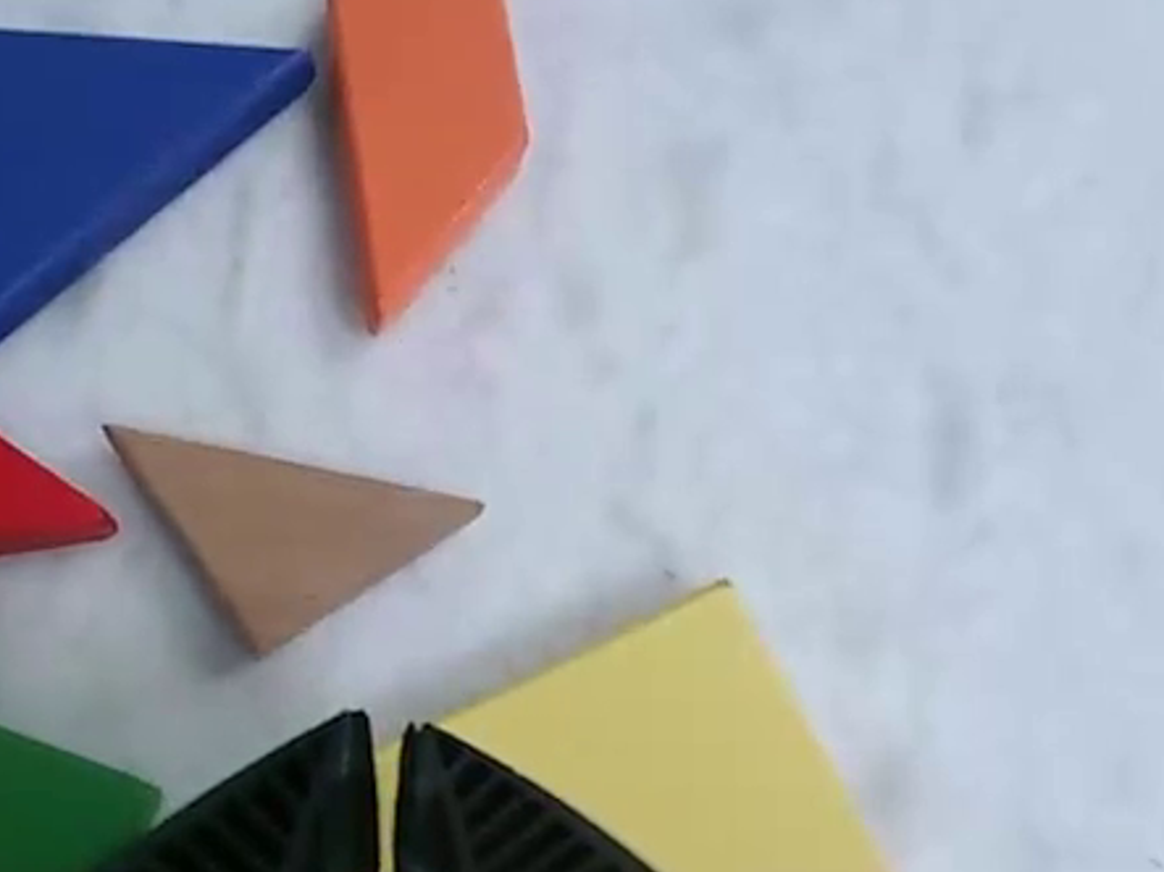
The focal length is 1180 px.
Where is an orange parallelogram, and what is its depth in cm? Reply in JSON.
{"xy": [421, 132], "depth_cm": 15.8}
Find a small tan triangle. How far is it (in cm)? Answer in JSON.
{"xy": [290, 521], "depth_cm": 15.0}
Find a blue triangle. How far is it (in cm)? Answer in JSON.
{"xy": [80, 169], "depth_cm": 15.3}
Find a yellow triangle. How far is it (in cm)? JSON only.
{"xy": [697, 797], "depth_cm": 15.0}
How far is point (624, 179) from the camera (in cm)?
17.0
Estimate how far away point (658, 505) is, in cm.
16.0
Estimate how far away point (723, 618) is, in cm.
15.4
